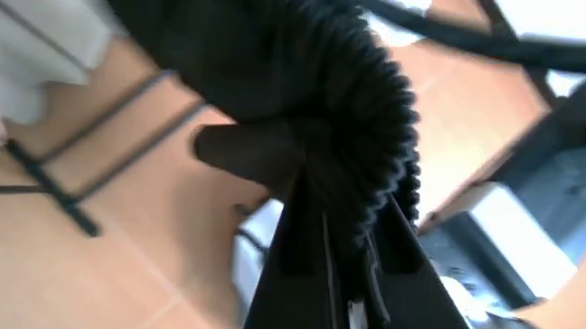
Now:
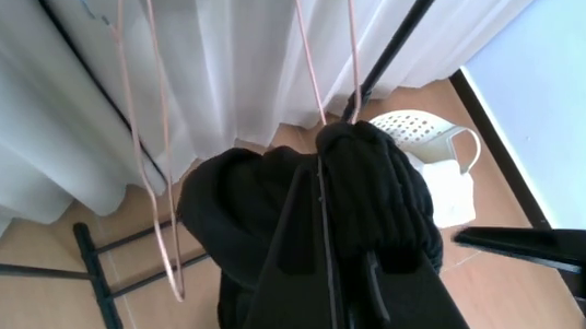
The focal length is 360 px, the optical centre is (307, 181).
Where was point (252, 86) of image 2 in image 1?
out of view
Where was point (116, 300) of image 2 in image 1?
[81, 204]
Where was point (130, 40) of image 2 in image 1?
out of view
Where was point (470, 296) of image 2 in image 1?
[440, 116]
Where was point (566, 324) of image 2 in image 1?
[533, 121]
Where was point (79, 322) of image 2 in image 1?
[54, 234]
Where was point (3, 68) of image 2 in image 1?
out of view
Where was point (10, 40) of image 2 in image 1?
out of view
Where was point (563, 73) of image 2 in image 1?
out of view
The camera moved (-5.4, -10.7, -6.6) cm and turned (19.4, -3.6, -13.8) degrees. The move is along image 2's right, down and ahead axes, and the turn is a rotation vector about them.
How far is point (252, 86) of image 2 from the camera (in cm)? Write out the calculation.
Match in image 1: out of view, so can't triangulate
Depth by eye ≈ 104.1 cm
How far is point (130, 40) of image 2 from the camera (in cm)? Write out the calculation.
Match in image 1: out of view, so can't triangulate
Depth by eye ≈ 65.4 cm
